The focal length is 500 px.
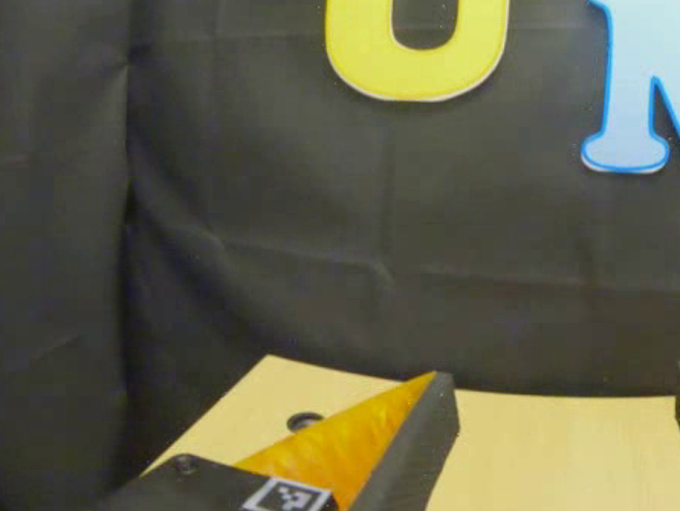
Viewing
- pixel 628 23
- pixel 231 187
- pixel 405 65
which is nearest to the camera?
pixel 628 23

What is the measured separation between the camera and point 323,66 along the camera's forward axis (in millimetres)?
618

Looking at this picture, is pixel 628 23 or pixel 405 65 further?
pixel 405 65

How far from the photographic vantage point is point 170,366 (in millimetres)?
1028

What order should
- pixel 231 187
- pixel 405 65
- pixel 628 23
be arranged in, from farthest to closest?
pixel 231 187 → pixel 405 65 → pixel 628 23

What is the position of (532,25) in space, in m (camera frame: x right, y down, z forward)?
(0.210, -0.302, 0.474)

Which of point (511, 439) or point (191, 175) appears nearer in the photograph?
point (511, 439)

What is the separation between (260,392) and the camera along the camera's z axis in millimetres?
748

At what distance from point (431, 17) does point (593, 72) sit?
0.22 m

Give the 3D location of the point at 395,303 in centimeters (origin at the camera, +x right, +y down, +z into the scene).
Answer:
(7.6, 7.8, 70.4)

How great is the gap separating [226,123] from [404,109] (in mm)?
290

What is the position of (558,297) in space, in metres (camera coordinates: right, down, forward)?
(0.278, 0.070, 0.595)

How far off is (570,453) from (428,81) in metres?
0.53

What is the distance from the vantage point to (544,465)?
1.566 feet

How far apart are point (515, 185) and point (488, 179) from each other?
0.116 feet

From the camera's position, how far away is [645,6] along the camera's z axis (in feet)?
1.27

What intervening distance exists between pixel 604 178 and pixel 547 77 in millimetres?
155

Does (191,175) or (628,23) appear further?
(191,175)

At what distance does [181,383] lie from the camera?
3.410ft

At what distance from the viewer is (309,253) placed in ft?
2.42

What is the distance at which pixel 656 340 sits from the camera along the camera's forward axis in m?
0.56

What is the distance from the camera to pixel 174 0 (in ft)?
2.25

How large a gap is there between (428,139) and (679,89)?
1.025ft
